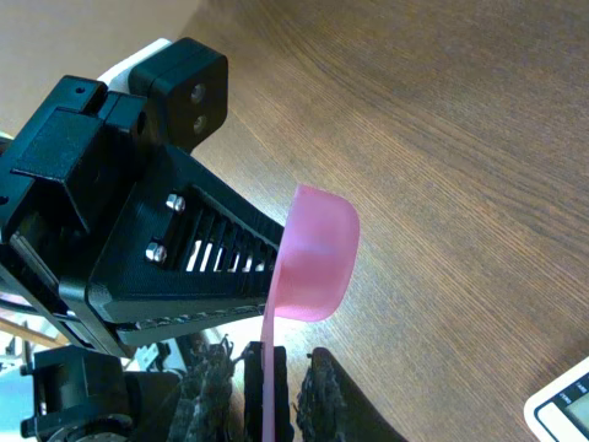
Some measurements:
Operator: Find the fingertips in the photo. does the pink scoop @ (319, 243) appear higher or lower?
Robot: In the photo, the pink scoop @ (319, 243) appears higher than the fingertips.
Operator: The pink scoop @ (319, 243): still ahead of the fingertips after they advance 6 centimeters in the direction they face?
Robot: no
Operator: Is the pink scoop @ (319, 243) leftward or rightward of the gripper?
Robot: My answer: right.
